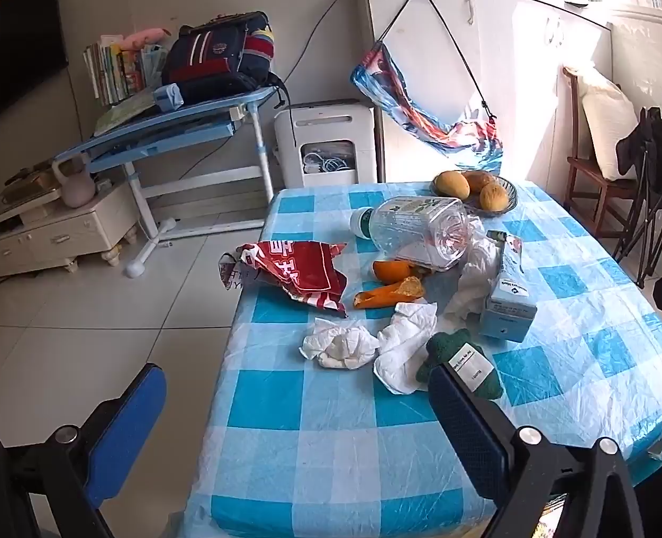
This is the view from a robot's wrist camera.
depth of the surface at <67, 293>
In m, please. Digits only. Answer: 1.103
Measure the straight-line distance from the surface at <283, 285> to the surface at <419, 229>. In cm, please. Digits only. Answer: 13.8
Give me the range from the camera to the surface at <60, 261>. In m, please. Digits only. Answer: 1.176
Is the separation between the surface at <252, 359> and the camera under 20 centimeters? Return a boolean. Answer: false
